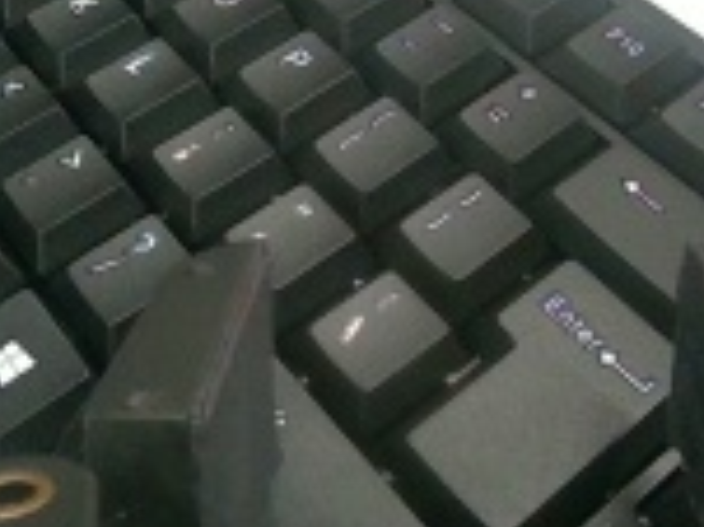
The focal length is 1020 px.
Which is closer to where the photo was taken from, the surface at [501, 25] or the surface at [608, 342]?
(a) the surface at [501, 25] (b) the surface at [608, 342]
(b)

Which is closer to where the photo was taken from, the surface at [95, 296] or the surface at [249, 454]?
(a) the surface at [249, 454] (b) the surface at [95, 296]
(a)

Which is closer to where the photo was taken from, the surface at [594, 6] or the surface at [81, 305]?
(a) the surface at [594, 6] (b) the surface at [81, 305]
(b)

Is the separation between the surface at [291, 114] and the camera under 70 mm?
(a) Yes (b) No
(b)

